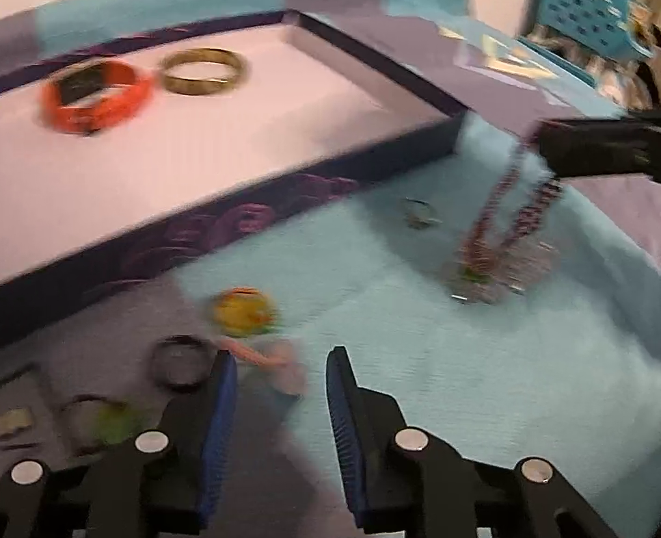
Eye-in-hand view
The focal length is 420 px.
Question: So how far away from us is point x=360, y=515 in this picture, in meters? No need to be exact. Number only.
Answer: 0.07

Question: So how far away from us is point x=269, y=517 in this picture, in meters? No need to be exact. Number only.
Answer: 0.11

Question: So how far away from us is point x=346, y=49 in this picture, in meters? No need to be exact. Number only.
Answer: 0.29

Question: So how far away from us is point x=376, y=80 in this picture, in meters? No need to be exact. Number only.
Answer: 0.28

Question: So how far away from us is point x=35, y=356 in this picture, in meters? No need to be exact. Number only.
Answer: 0.12

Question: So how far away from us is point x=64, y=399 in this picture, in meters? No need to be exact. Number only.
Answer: 0.12

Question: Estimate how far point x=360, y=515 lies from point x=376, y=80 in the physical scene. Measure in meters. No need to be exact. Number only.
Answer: 0.28

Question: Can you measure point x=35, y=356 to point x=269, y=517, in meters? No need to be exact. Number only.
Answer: 0.10

